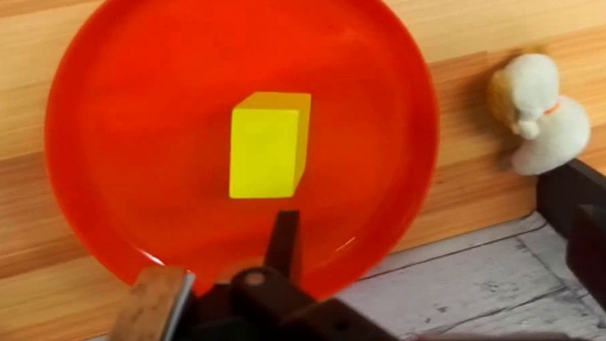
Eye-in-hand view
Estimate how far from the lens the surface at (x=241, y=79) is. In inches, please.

9.4 in

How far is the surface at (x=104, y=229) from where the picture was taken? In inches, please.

10.1 in

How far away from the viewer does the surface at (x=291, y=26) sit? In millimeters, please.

232 mm

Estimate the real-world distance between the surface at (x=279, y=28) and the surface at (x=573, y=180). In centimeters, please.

16.8 cm

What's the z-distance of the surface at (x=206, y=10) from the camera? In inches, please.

8.9 in

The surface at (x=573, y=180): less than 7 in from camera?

No

